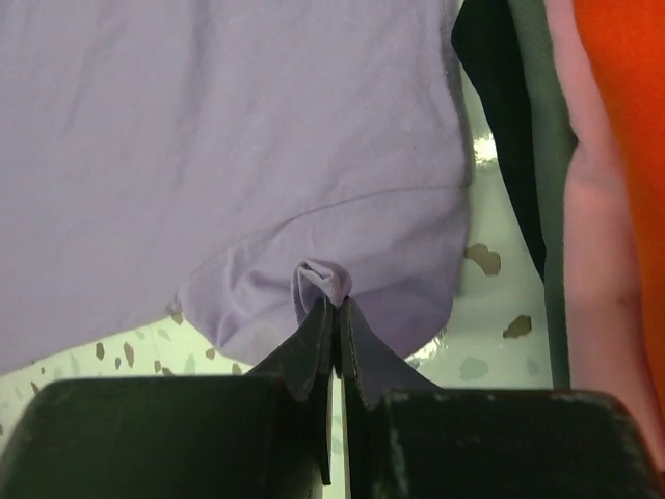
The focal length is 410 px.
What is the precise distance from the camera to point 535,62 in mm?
136

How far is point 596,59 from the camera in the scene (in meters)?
0.093

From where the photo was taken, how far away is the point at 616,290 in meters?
0.116

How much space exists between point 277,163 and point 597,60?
0.178 meters

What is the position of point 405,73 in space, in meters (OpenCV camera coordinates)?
(0.032, -0.090, 0.201)

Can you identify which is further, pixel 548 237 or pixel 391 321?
pixel 391 321

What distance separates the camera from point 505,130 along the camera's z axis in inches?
6.30

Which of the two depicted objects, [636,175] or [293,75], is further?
[293,75]

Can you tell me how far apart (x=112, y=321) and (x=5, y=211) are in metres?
0.180

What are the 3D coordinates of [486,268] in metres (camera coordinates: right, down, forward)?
(0.069, 0.006, 0.194)

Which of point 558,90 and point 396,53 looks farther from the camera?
point 396,53

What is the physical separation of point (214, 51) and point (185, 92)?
0.113ft

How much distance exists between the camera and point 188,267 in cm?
28.7

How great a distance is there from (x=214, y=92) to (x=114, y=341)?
22.1cm

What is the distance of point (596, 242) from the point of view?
0.119 m

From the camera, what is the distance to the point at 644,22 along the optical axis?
0.087 metres

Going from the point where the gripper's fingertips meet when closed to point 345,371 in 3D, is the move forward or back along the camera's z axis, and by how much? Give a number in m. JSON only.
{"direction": "back", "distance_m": 0.068}

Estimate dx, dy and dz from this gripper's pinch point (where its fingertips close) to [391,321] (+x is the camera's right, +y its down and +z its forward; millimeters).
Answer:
(27, 16, 60)

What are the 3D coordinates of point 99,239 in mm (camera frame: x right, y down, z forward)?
(-197, -13, 330)

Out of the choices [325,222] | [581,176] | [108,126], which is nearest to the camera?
[581,176]

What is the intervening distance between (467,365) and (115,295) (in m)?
0.277

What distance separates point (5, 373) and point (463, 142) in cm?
51.5

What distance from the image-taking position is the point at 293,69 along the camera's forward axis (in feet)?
0.753

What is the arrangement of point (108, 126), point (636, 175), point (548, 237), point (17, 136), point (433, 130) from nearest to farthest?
point (636, 175)
point (548, 237)
point (433, 130)
point (108, 126)
point (17, 136)

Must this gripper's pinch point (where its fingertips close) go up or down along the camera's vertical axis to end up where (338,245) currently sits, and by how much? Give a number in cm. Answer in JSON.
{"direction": "up", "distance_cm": 2.3}

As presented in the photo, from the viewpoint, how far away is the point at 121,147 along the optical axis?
1.001 feet

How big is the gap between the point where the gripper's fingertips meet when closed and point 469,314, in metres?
0.083
